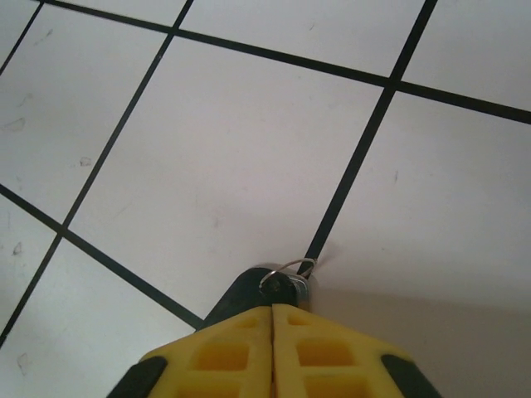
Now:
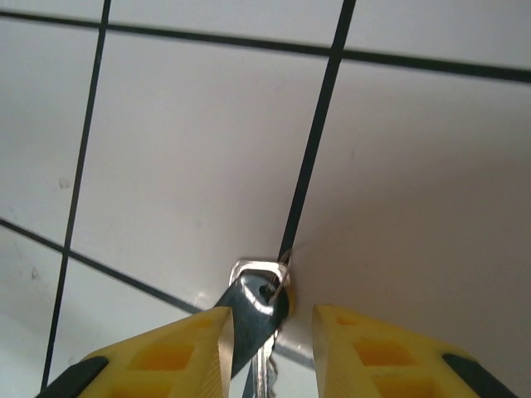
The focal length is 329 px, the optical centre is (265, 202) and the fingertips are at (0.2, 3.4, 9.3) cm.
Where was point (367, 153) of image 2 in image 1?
[411, 178]
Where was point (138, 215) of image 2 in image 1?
[153, 204]
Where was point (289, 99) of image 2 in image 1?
[339, 119]
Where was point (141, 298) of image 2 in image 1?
[129, 295]
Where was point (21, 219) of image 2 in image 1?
[25, 190]
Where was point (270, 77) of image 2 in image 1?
[324, 96]
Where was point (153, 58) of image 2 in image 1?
[212, 63]
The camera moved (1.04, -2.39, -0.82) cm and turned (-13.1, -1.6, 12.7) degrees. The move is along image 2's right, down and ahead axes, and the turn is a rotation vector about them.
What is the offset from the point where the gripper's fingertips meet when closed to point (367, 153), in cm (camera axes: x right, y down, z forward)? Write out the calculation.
Same point in image 1: (411, 178)
Lens distortion: small
With the camera's turn undone = (411, 178) rotated by (13.1, 1.6, -12.7) degrees = (413, 64)
Disparity in y = 64 − 153 = -89 px
Pixels from centre = 64 − 202 = -138 px
Depth = (focal length × move down − pixels from centre × move ahead) ÷ disparity = (329 × (-2.39) − (-138) × (-0.82)) ÷ (-89) = (-786.31 − 113.16) ÷ (-89) = -899.47 ÷ (-89) = 10.1 cm
Right of the camera = (x − centre x) × depth ÷ focal length = (367 − 265) × 10.1 ÷ 329 = 3.1 cm
Down from the camera = (y − centre y) × depth ÷ focal length = (153 − 202) × 10.1 ÷ 329 = -1.5 cm
Offset = (right, down, depth) − fingertips = (3.1, -1.5, 10.1) − (0.2, 3.4, 9.3) = (2.9, -4.9, 0.8) cm
Would closing now pinch that exact spot? no
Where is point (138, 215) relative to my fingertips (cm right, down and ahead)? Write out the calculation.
Same point in image 1: (153, 204)
Lens distortion: small
With the camera's turn undone = (153, 204) rotated by (13.1, 1.6, -12.7) degrees = (156, 153)
Disparity in y = 153 − 215 = -62 px
Pixels from centre = 153 − 202 = -49 px
Depth = (focal length × move down − pixels from centre × move ahead) ÷ disparity = (329 × (-2.39) − (-49) × (-0.82)) ÷ (-62) = (-786.31 − 40.18) ÷ (-62) = -826.49 ÷ (-62) = 13.3 cm
Right of the camera = (x − centre x) × depth ÷ focal length = (138 − 265) × 13.3 ÷ 329 = -5.1 cm
Down from the camera = (y − centre y) × depth ÷ focal length = (215 − 202) × 13.3 ÷ 329 = 0.5 cm
Offset = (right, down, depth) − fingertips = (-5.1, 0.5, 13.3) − (0.2, 3.4, 9.3) = (-5.3, -2.9, 4.0) cm
Would closing now pinch that exact spot? no
